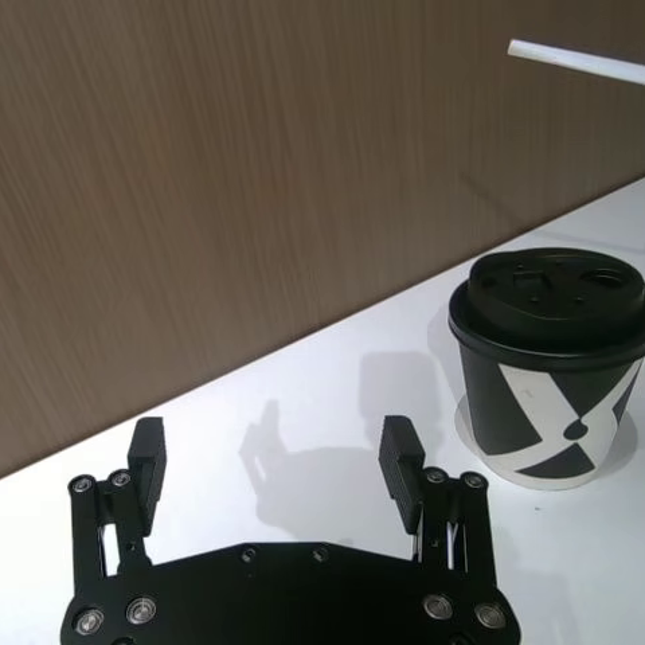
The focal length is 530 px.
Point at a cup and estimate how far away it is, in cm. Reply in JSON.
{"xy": [554, 370], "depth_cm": 21.7}
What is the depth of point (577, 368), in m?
0.214
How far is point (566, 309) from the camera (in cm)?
21.8
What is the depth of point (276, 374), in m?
0.402
